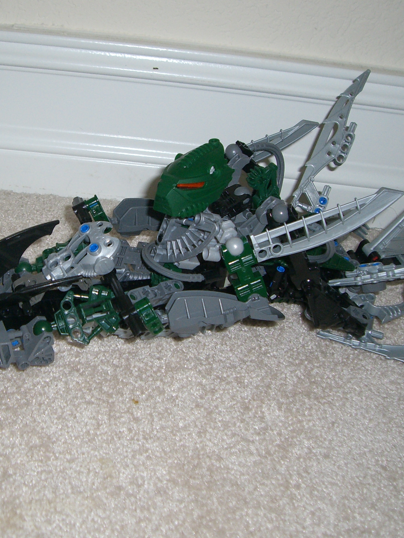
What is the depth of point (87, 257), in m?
0.45
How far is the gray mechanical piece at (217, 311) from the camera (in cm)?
46.8
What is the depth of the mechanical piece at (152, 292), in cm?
46.6
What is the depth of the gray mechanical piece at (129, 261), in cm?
48.9
